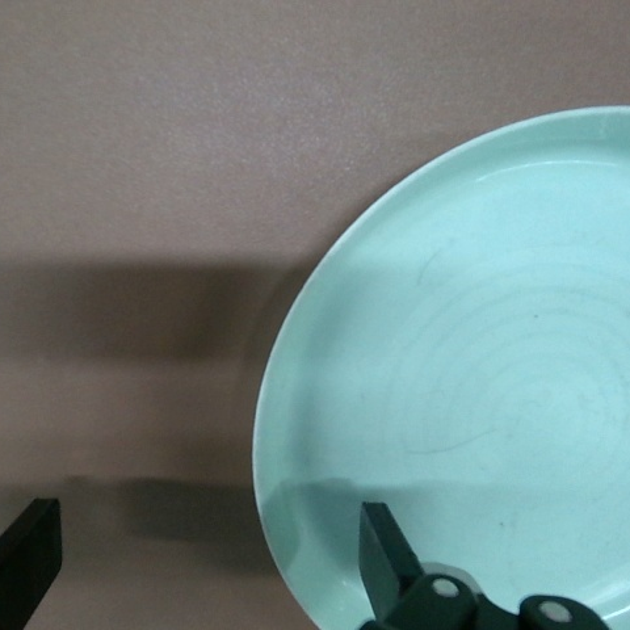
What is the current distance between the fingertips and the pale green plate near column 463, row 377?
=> 9.1 centimetres.
